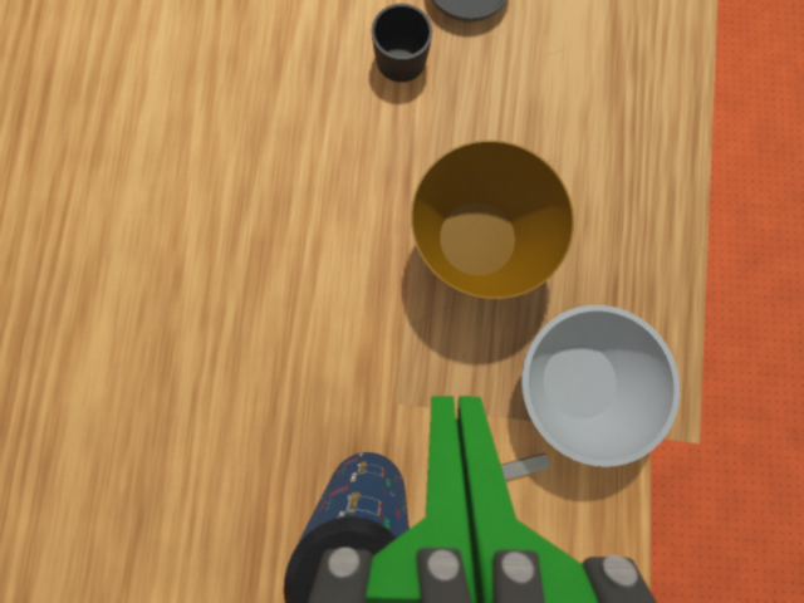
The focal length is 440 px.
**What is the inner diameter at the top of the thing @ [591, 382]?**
9.4 centimetres

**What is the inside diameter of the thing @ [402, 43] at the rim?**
4.0 centimetres

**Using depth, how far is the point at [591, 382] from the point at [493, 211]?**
14.3 centimetres

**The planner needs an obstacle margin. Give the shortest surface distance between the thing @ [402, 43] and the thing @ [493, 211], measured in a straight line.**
8.7 centimetres

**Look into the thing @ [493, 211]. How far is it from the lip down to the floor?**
4.9 centimetres

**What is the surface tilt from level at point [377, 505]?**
90°

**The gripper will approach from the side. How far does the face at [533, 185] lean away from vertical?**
23°

